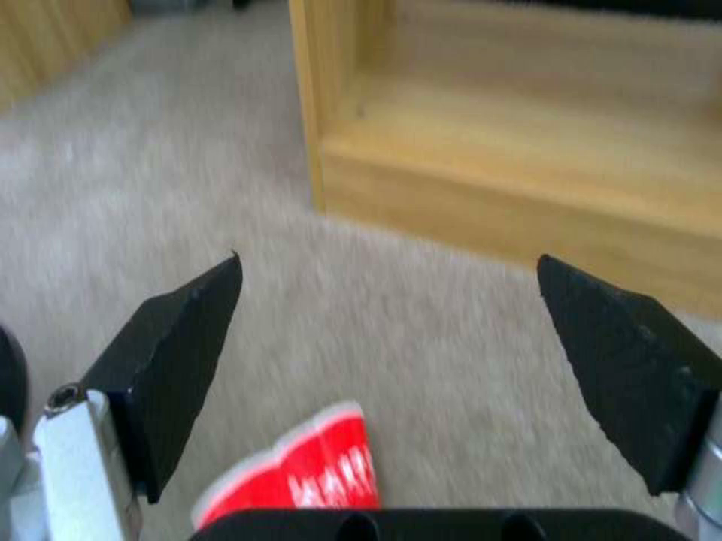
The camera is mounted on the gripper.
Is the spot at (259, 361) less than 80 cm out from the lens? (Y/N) Y
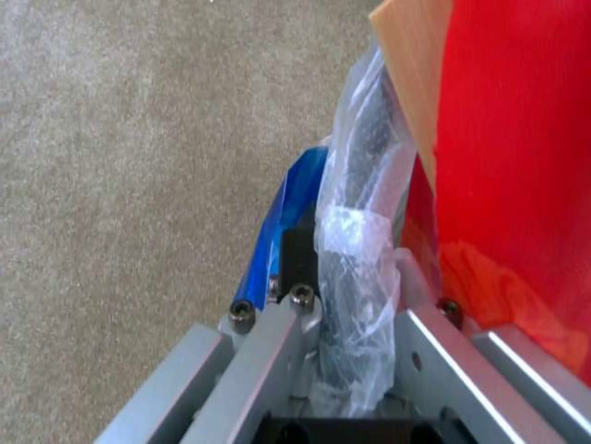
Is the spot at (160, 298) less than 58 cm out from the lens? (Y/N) Y
